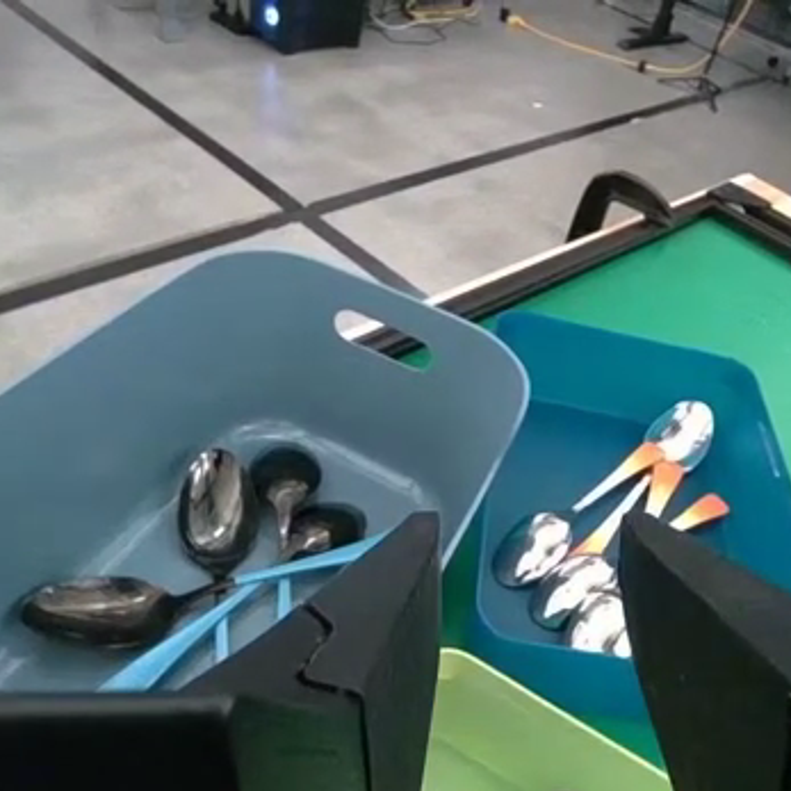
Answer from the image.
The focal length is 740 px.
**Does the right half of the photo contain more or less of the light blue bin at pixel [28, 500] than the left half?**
less

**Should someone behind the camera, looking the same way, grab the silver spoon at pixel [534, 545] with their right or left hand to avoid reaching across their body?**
right

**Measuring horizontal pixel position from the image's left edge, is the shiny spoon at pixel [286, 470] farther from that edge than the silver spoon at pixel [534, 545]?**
no

